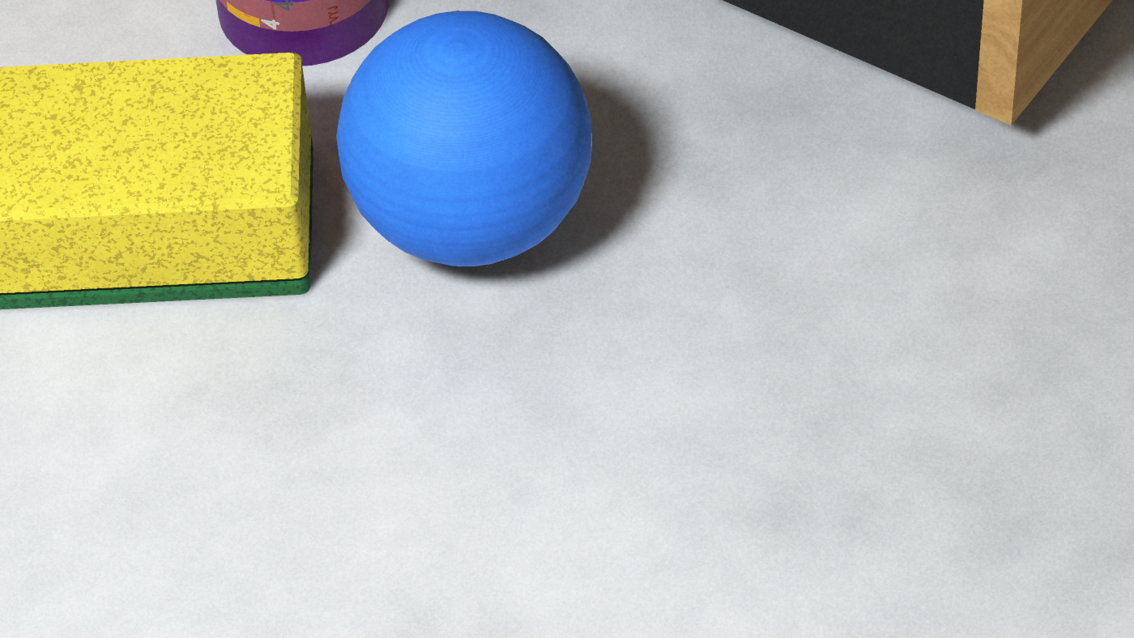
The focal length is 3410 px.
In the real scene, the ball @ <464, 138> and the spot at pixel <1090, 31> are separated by 22.0 centimeters, point to point.
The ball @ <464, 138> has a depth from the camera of 93.3 centimeters.
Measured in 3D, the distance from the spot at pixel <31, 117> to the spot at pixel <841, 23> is 24.0 centimeters.
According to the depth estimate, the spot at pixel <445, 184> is 93.7 centimeters from the camera.
